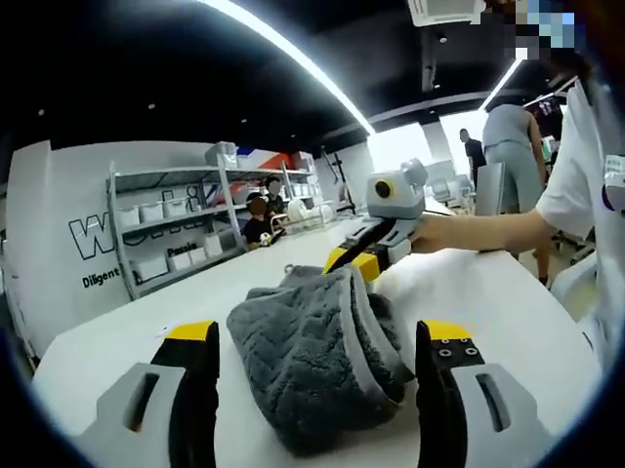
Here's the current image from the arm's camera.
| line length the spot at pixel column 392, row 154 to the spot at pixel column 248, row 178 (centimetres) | 424.5 |
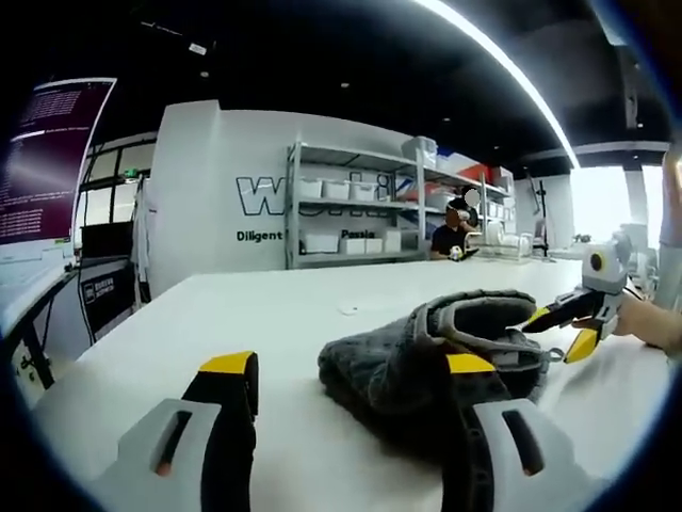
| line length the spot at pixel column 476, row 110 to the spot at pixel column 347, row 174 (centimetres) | 224.2 |
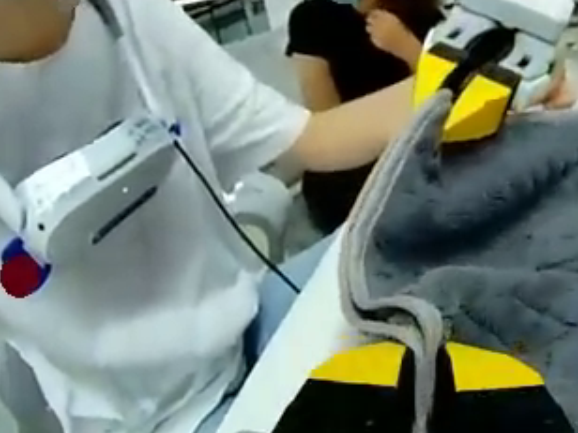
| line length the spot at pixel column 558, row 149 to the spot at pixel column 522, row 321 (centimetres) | 10.4 |
